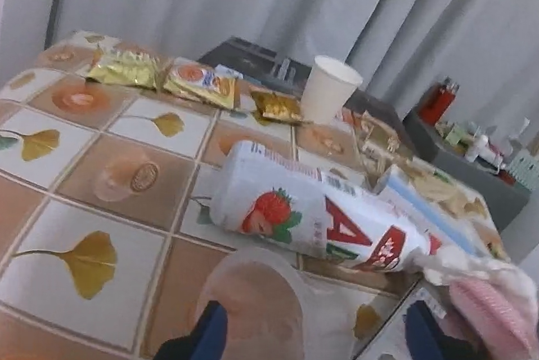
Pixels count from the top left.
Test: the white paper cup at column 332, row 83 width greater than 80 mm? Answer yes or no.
No
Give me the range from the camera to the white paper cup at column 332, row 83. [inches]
17 in
